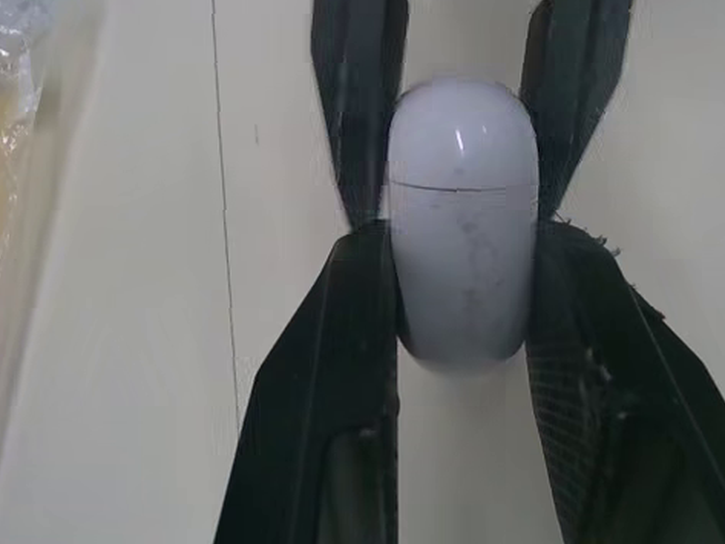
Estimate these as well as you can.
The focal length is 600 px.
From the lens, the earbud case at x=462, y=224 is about 77 mm away.
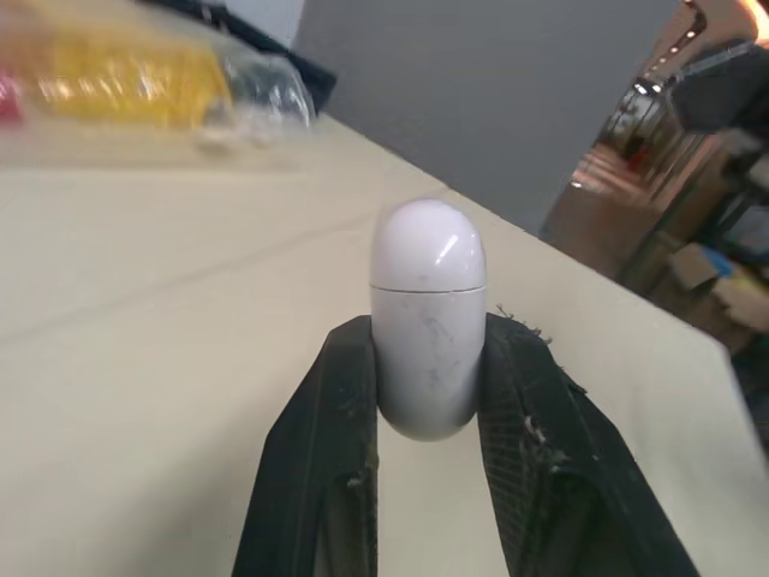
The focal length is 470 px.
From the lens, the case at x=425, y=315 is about 75 mm away.
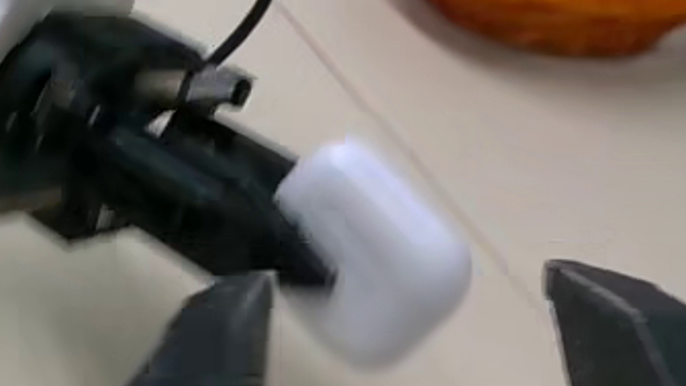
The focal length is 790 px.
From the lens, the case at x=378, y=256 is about 206 mm away.
